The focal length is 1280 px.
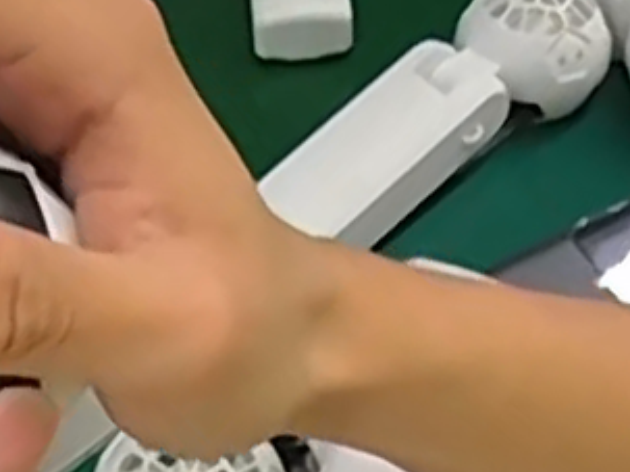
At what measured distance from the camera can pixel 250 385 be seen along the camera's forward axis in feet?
0.676

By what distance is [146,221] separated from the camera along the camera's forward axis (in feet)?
0.656

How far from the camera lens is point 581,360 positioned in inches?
10.64

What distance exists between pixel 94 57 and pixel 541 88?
0.351 m

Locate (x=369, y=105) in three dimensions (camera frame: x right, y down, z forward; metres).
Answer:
(0.022, -0.052, 0.510)

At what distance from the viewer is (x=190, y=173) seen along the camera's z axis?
7.98 inches

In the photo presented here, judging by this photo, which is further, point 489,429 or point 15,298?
point 489,429

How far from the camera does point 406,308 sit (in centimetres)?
24.6

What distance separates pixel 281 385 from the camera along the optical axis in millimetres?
219

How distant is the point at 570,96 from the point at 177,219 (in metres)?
0.351

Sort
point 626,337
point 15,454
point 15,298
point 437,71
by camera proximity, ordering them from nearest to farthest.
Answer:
1. point 15,298
2. point 15,454
3. point 626,337
4. point 437,71

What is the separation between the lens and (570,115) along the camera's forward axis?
0.539 meters

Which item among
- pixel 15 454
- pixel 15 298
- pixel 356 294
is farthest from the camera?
pixel 356 294

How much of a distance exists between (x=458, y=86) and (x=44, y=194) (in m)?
0.320

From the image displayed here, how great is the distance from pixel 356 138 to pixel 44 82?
322 millimetres

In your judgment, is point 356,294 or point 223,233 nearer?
point 223,233

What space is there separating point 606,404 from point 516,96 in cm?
27.2

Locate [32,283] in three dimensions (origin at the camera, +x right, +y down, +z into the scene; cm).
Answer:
(-3.9, 0.6, 17.4)

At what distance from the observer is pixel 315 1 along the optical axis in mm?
569

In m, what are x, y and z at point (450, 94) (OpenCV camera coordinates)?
(0.053, -0.056, 0.502)

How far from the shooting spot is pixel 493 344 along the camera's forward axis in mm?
257
